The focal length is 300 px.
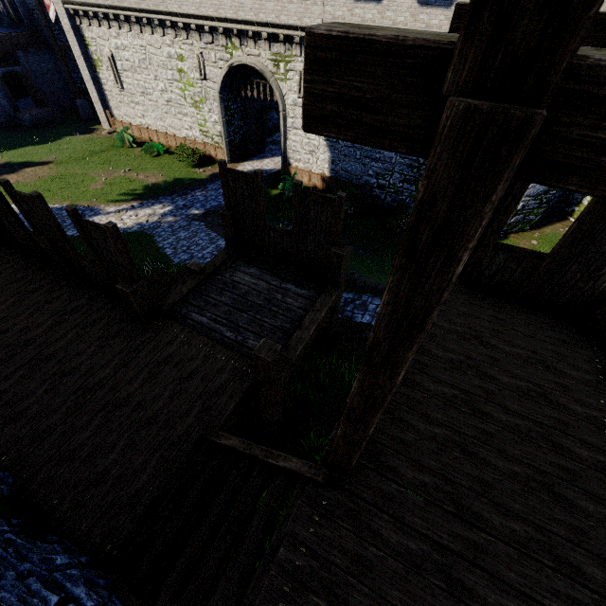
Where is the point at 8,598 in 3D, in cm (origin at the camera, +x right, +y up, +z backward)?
(-237, -239, -245)

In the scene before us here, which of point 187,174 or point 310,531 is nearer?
point 310,531

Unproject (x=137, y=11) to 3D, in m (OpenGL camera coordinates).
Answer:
(-10.40, 18.33, -19.08)

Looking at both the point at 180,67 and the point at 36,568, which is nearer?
the point at 36,568

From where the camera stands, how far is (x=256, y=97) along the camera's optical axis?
20.0 meters

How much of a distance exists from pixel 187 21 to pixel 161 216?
11637mm

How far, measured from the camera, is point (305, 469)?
11.4 feet

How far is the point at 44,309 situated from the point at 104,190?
17.4 metres

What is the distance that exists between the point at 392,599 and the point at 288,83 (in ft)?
72.0

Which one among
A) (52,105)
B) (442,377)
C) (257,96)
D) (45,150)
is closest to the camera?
(442,377)

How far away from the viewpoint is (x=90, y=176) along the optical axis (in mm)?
21328

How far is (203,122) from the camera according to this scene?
22.5 meters

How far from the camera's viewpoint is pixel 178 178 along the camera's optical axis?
21.6m

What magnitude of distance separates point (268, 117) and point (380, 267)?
71.9ft

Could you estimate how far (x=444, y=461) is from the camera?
3.61m

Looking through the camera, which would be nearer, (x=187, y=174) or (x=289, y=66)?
(x=289, y=66)

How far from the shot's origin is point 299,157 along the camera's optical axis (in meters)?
20.7

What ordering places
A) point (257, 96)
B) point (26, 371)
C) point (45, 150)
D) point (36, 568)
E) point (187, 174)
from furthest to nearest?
point (45, 150) > point (187, 174) > point (257, 96) > point (26, 371) > point (36, 568)

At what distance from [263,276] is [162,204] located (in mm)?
15170

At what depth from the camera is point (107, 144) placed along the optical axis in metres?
25.0

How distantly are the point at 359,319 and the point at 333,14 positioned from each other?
1510cm

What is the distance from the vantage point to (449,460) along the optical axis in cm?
362

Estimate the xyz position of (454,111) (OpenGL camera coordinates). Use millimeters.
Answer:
(439, 557, -881)
